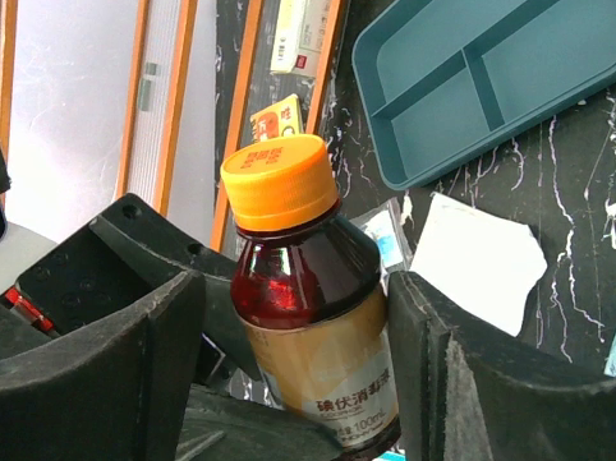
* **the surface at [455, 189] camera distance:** 0.40 m
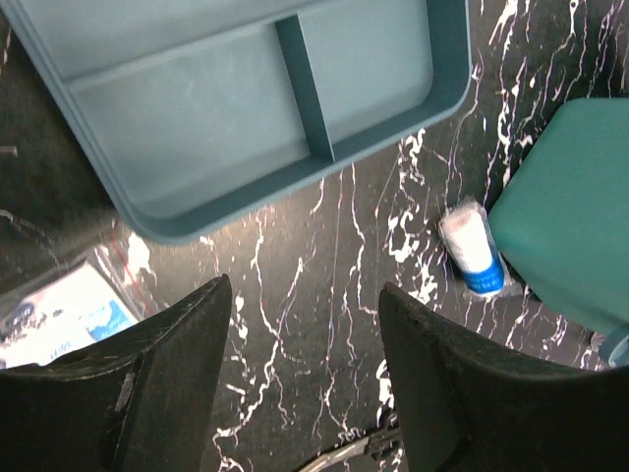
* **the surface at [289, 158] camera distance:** 0.22 m
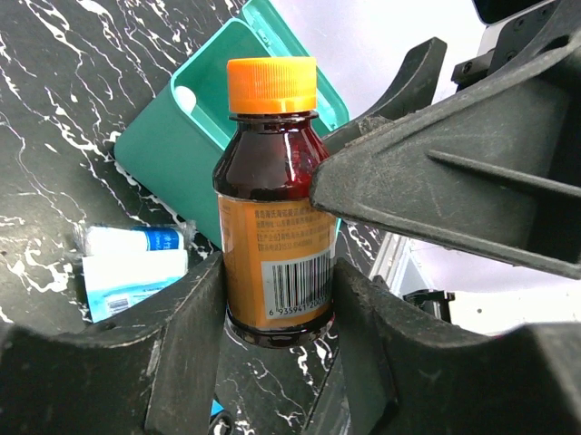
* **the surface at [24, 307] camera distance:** 0.26 m
